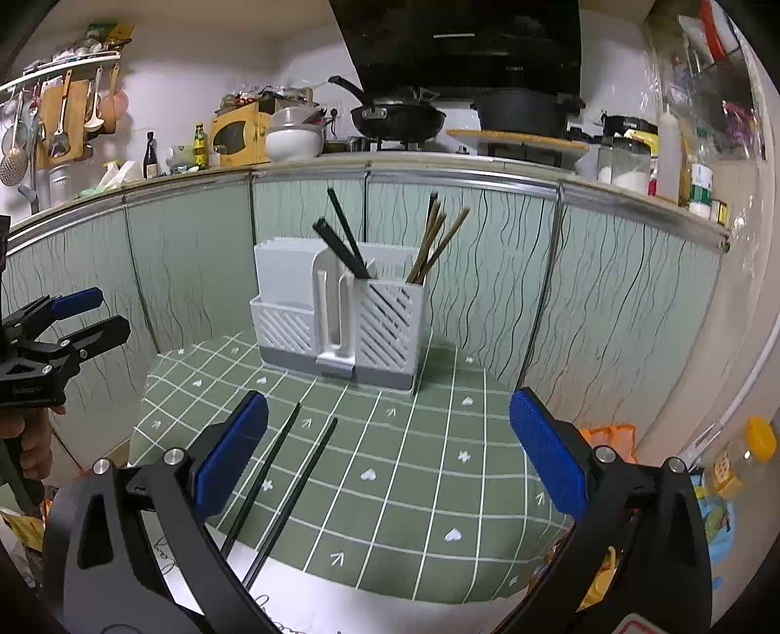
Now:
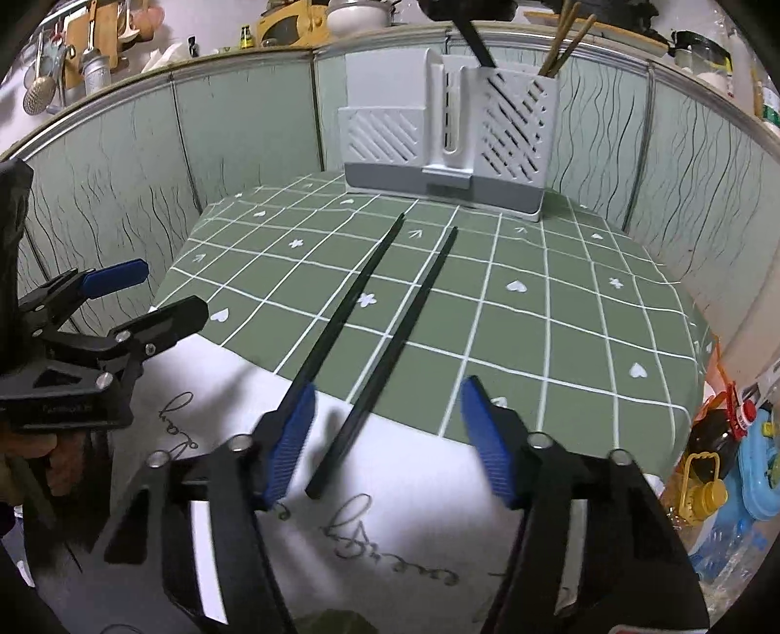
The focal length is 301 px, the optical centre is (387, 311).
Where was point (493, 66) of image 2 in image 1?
[366, 277]
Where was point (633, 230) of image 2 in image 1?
[538, 351]
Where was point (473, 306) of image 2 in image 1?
[333, 493]
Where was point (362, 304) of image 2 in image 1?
[264, 488]
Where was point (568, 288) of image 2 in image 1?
[412, 471]
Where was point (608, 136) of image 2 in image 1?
[512, 266]
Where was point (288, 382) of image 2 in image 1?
[224, 535]
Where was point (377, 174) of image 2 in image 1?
[284, 357]
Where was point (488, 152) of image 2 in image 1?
[366, 348]
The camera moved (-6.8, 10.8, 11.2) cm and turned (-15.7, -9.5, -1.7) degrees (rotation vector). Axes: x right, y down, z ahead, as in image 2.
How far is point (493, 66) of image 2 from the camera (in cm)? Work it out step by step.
Same point in image 1: (366, 277)
Lens distortion: too large to triangulate
Depth by eye ≈ 20.3 cm
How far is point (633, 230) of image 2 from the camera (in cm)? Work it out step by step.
Same point in image 1: (538, 351)
Lens distortion: too large to triangulate
Depth by eye ≈ 45.1 cm
